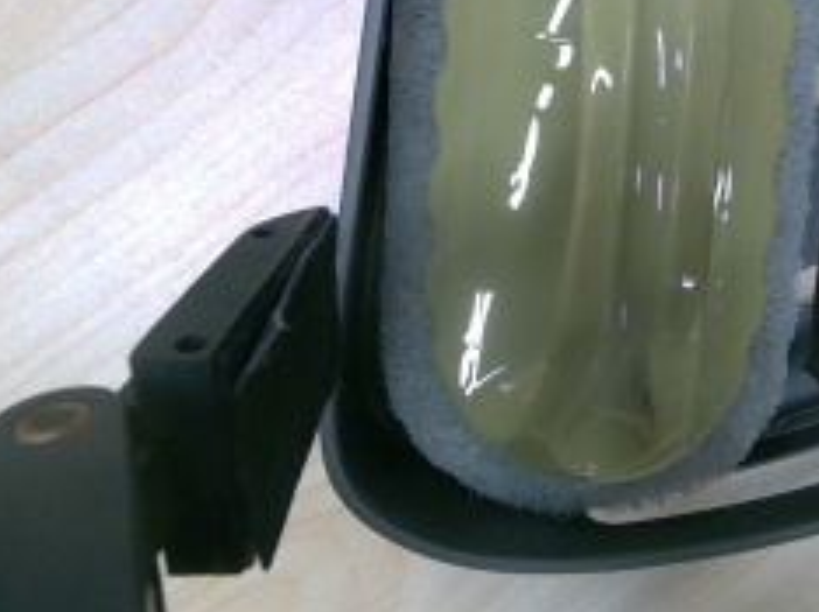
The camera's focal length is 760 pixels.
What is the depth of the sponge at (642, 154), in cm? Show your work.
True size ≈ 7.6 cm
Endpoints: (389, 140), (805, 163)
Size in the image = √((805 − 389)² + (163 − 140)²) = 417 px
Depth = focal length × true size ÷ size in the image = 760 × 7.6 ÷ 417 = 13.9 cm
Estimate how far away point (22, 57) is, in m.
0.160
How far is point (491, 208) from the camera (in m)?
0.127
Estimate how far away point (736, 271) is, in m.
0.131
